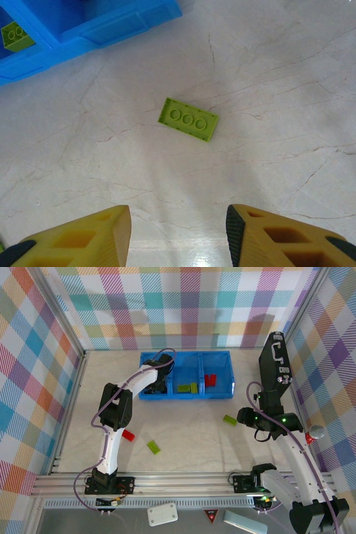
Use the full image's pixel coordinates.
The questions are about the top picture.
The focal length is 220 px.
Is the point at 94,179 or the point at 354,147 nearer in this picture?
the point at 354,147

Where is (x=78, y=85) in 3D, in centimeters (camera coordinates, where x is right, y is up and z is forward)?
(-13.9, 7.0, 31.0)

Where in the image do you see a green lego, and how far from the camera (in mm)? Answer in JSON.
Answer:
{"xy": [188, 119], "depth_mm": 250}

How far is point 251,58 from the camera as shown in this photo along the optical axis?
0.778 ft

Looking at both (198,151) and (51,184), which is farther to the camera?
(51,184)

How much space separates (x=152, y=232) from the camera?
268 mm

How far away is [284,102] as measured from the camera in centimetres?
22.6

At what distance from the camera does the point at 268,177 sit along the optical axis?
0.229m

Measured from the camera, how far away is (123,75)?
287 millimetres

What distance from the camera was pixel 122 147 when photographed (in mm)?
284

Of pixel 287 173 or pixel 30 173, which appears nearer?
pixel 287 173

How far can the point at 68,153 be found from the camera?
312 mm

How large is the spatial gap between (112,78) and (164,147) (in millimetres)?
119

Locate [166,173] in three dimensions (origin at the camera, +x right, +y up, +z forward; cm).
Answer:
(-1.1, -4.8, 26.4)

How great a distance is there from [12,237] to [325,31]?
1.648 feet

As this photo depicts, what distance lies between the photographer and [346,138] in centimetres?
20.8

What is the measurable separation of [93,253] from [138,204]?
8.95 inches

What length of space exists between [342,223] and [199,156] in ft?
0.499
